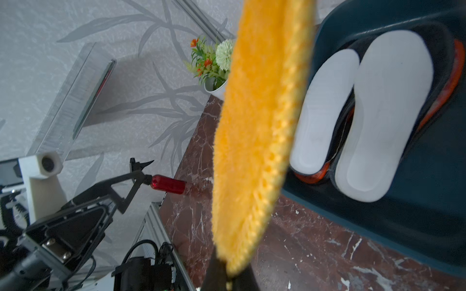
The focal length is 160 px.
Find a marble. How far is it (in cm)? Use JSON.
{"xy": [311, 255], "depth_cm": 27.4}
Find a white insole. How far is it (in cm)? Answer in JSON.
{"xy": [395, 71], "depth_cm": 23.0}
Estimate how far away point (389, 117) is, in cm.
22.1
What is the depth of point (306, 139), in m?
0.28
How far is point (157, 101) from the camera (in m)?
0.64
